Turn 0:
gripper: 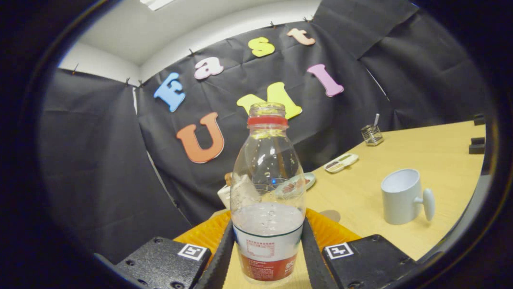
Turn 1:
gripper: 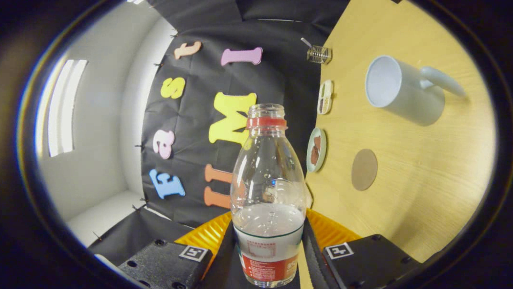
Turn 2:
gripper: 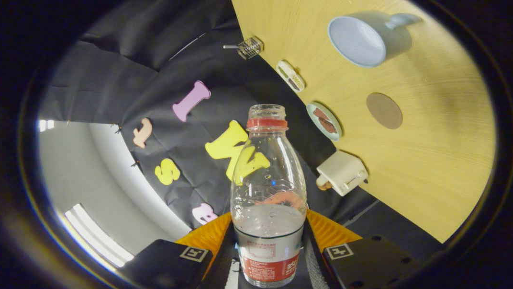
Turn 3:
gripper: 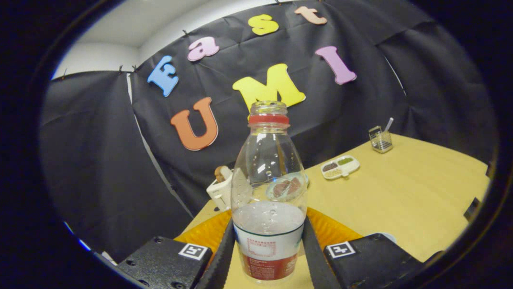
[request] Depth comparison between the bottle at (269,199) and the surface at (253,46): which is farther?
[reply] It would be the surface at (253,46).
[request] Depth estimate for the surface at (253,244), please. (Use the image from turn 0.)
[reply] Close to 9.1 cm.
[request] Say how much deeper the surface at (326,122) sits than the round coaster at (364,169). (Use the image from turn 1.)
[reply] The surface at (326,122) is farther by 33.9 cm.
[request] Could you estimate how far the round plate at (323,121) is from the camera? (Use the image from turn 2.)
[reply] Close to 60.5 cm.
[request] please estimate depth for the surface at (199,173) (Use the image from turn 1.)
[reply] Close to 99.8 cm.
